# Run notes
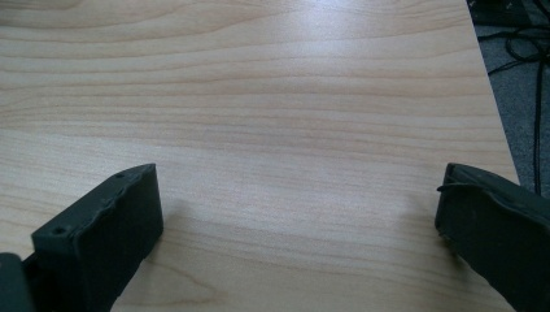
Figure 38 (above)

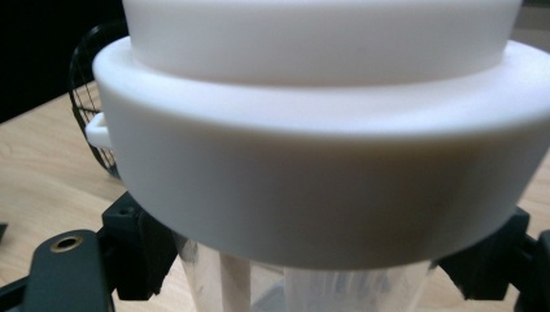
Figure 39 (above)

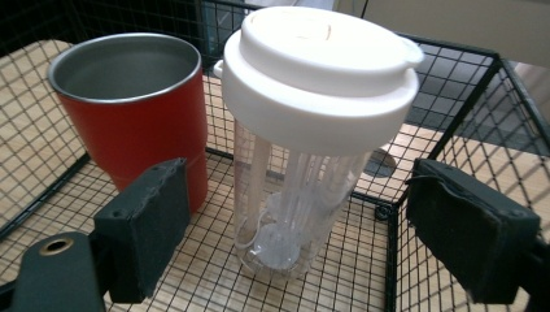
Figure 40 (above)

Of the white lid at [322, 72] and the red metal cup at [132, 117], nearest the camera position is the white lid.
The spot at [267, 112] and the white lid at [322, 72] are 0.024 m apart.
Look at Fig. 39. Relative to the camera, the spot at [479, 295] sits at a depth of 0.074 m.
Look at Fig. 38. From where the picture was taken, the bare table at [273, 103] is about 0.121 m away.
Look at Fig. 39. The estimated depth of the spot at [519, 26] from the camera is 1.262 m.
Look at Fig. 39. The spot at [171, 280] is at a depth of 0.249 m.
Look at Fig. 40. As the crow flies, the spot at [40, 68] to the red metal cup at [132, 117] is 0.394 m.
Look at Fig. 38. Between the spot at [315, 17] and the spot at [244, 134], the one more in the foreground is the spot at [244, 134].
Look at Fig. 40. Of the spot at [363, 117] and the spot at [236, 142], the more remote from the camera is the spot at [236, 142].
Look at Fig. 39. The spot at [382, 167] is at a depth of 0.043 m.
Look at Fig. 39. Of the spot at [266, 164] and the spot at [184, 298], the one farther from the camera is the spot at [184, 298].
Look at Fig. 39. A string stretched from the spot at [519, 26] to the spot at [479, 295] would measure 1.700 m.
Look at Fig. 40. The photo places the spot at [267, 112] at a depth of 0.103 m.
